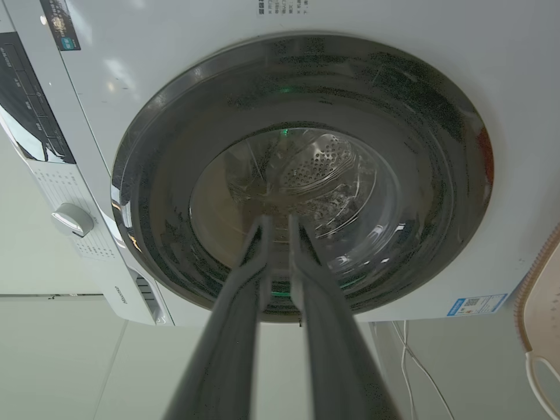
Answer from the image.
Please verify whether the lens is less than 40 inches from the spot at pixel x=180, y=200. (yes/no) Yes.
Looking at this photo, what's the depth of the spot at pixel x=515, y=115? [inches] ~13.7 inches.
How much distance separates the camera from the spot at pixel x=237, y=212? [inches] ~18.2 inches.
